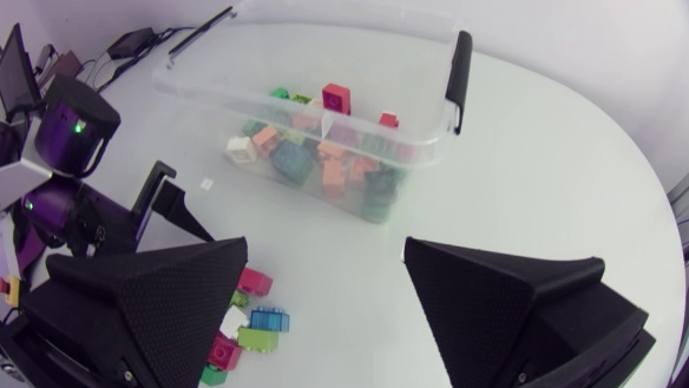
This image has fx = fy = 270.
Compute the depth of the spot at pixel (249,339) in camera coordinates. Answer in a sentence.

From where the picture was taken, the spot at pixel (249,339) is about 22.0 cm away.

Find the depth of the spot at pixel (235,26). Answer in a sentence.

From where the picture was taken, the spot at pixel (235,26) is about 27.9 cm away.

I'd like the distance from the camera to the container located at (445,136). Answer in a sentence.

From the lens, the container located at (445,136) is about 14.2 cm away.

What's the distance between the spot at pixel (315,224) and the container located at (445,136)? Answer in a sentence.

The spot at pixel (315,224) and the container located at (445,136) sit about 20.2 cm from each other.

